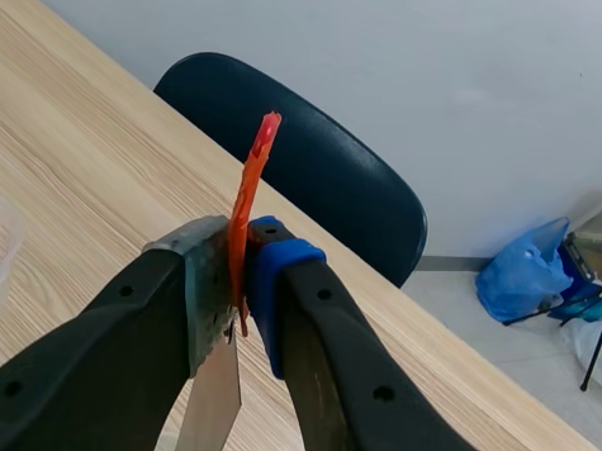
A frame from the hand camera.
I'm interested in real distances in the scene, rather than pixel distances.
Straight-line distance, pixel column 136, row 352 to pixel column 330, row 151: 0.600 meters.
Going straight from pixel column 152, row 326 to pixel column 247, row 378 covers 0.366 meters.
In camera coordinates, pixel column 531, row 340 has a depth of 1.867 meters.
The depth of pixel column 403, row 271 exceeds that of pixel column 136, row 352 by 0.538 meters.
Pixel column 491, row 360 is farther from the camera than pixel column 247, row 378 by 1.275 meters.
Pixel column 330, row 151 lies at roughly 0.667 meters from the camera.
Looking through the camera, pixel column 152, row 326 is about 0.087 meters away.
